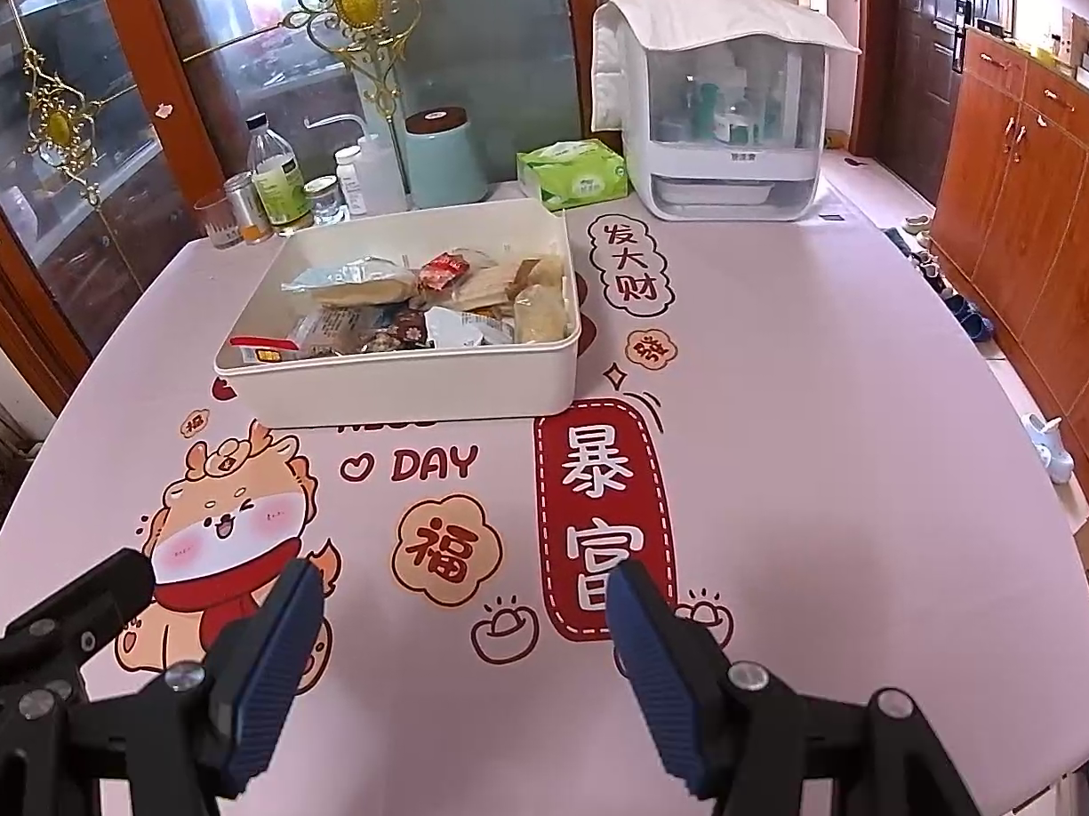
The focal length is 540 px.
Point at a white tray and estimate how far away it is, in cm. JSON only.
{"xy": [409, 382], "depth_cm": 42.9}
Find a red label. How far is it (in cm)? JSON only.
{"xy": [604, 515], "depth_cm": 38.4}
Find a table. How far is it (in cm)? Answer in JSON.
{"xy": [861, 481], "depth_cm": 35.2}
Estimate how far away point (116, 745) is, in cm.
6.6
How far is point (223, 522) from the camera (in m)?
0.439
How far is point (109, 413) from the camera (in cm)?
57.9
